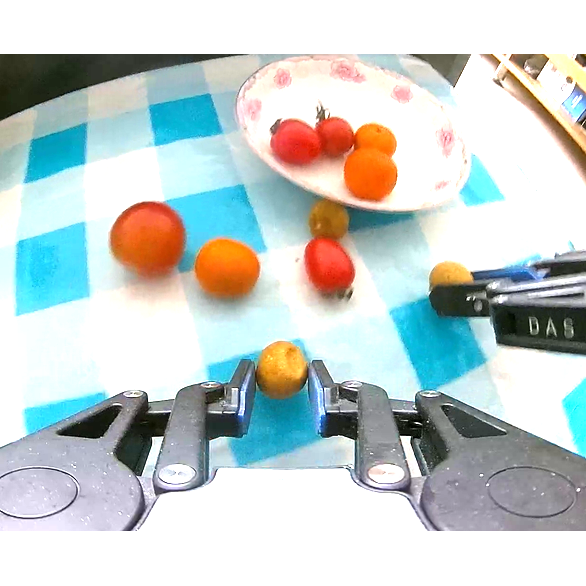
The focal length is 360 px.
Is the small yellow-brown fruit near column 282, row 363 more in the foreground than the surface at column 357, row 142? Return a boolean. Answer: True
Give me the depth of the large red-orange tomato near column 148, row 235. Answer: Approximately 17.3 centimetres
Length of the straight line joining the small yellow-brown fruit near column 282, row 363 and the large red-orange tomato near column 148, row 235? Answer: Approximately 9.7 centimetres
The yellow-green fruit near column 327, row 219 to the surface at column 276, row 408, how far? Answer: Approximately 11.6 centimetres
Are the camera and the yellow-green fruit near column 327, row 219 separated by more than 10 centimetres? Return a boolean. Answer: True
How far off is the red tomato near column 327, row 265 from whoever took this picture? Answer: Approximately 19.6 centimetres
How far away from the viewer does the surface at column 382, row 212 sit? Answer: Approximately 24.6 centimetres
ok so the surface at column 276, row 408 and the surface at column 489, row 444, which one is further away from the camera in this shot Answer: The surface at column 276, row 408
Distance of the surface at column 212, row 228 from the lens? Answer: Approximately 22.0 centimetres
